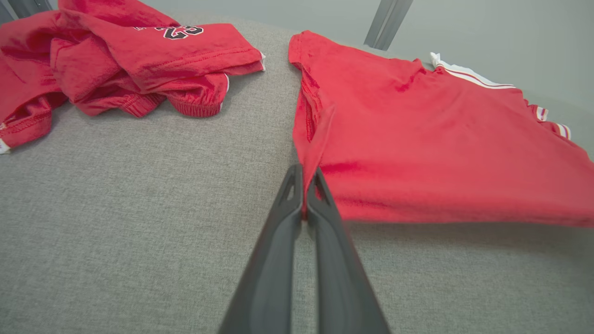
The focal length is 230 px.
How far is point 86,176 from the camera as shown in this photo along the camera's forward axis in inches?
6.95

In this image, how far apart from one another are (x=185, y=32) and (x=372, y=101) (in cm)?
21.0

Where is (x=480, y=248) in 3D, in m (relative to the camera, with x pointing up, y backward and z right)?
(-0.083, -0.201, 0.167)

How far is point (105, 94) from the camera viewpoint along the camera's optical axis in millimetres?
196

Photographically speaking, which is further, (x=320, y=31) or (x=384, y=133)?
(x=320, y=31)

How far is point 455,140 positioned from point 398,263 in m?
0.154

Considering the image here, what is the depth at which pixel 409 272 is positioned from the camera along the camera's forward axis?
18.2cm

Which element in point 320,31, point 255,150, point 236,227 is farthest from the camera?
point 320,31

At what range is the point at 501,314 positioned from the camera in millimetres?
177

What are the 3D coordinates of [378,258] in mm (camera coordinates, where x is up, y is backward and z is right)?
(-81, -183, 66)

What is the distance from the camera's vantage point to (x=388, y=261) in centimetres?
18.3

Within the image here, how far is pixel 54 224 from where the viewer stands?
0.155m

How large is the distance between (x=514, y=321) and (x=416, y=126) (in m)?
0.195

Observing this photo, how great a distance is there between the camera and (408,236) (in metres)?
0.196

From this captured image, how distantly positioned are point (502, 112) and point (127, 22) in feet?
1.535

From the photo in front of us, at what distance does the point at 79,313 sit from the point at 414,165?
10.62 inches

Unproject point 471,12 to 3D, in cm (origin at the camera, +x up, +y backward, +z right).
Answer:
(39.2, -58.3, 46.3)

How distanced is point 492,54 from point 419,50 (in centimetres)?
21.9

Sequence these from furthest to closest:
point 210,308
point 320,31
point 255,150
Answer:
point 320,31, point 255,150, point 210,308

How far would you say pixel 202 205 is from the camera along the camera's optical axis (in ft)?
0.588

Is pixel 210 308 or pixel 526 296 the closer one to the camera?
pixel 210 308

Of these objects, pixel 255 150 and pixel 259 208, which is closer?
pixel 259 208

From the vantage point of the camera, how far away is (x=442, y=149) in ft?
0.756
